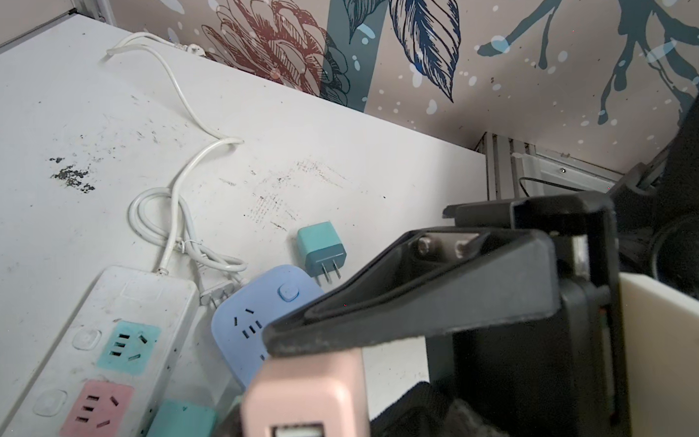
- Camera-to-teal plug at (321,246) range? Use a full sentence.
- The z-distance from the camera to the teal plug at (321,246) is 34.6 centimeters.
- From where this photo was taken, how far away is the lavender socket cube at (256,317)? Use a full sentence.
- The lavender socket cube at (256,317) sits 28.5 centimeters from the camera.
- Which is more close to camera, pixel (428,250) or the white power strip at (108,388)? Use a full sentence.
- Between pixel (428,250) and the white power strip at (108,388), the one more in the foreground is pixel (428,250).
